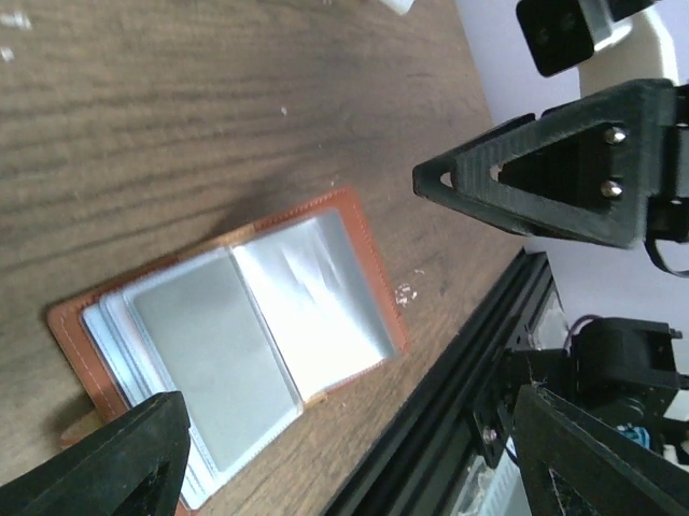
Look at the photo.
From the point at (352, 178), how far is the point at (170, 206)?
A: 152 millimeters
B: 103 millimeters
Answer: A
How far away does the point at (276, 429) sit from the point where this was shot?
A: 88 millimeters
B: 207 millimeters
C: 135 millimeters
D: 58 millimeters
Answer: B
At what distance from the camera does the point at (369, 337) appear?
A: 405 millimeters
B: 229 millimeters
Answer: B
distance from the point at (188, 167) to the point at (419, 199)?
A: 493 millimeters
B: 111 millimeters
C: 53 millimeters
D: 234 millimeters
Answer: D
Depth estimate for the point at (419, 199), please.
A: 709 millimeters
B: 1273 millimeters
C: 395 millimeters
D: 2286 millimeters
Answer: C
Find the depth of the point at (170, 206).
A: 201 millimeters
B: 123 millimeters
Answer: A
